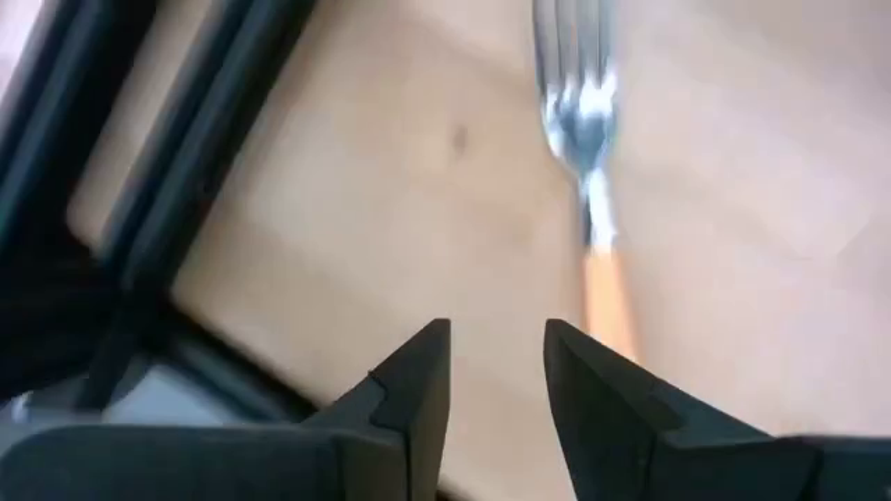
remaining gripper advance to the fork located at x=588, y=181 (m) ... 0.06
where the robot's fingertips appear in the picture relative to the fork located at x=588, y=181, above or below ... below
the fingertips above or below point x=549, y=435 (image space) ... above
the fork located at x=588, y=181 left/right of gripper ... right
